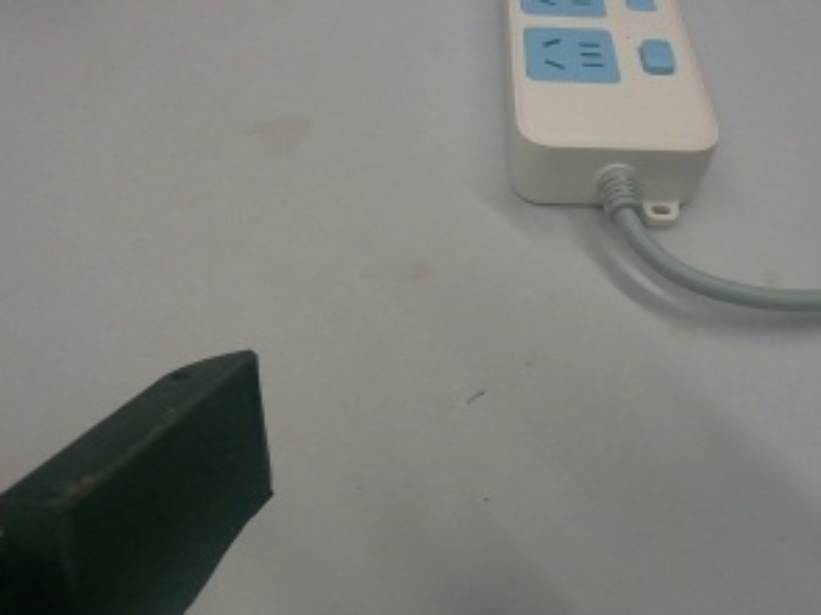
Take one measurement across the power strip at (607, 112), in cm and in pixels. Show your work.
Real span ≈ 7.0 cm
Edge pixels: (513, 112), (711, 112)
Apparent span = 711 - 513 = 198 px
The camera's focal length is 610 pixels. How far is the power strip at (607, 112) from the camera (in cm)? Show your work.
Depth = focal length × real span / apparent span = 610 × 7.0 / 198 = 21.6 cm
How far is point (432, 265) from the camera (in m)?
0.205
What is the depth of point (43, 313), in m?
0.187
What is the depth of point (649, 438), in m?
0.176
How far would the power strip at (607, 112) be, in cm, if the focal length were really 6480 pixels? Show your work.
Depth = focal length × real span / apparent span = 6480 × 7.0 / 198 = 229.1 cm
